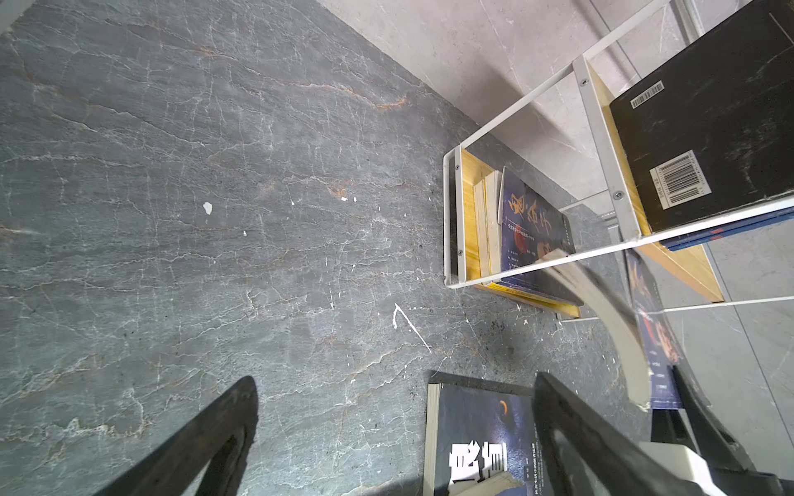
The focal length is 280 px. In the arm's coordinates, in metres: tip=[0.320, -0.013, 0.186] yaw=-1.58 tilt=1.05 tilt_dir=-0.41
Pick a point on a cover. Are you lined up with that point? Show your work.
Cover: at (486, 438)
Where the gripper would land if lowered vertically: (278, 388)
Gap right in the image ≈ 0.227 m
Gap up in the image ≈ -0.048 m
Image right, in the arm's axes = (cos(yaw), sin(yaw)) = (cos(-1.58), sin(-1.58)) = (-0.009, -1.000)
Image up, in the arm's axes = (-sin(yaw), cos(yaw)) = (1.000, -0.009)
Move = gap right · image right + gap up · image up = 0.227 · (-0.009, -1.000) + (-0.048) · (1.000, -0.009) = (-0.050, -0.227) m
Target = tip + move = (0.320, -0.013) + (-0.050, -0.227) = (0.270, -0.240) m
Distance to move = √((-0.050)² + (-0.227)²) = 0.232 m
Lined up (within 0.02 m)? 0.232 ≥ 0.02, so no
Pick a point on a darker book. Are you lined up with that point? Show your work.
Darker book: at (704, 121)
Where the gripper would land if lowered vertically: (278, 388)
Gap right in the image ≈ 0.225 m
Gap up in the image ≈ 0.173 m
Image right, in the arm's axes = (cos(yaw), sin(yaw)) = (cos(-1.58), sin(-1.58)) = (-0.009, -1.000)
Image up, in the arm's axes = (-sin(yaw), cos(yaw)) = (1.000, -0.009)
Move = gap right · image right + gap up · image up = 0.225 · (-0.009, -1.000) + 0.173 · (1.000, -0.009) = (0.171, -0.227) m
Target = tip + move = (0.320, -0.013) + (0.171, -0.227) = (0.491, -0.240) m
Distance to move = √(0.171² + (-0.227)²) = 0.284 m
Lined up (within 0.02 m)? 0.284 ≥ 0.02, so no
